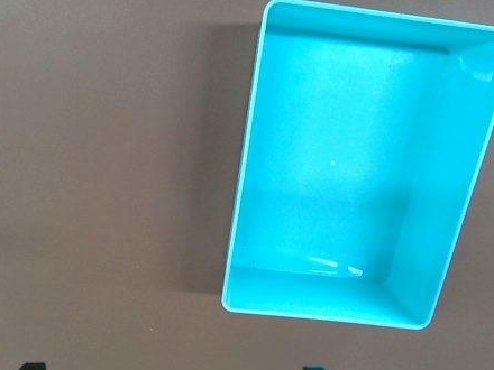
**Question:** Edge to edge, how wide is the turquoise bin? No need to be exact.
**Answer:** 25 centimetres

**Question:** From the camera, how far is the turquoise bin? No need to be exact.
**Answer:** 51 centimetres

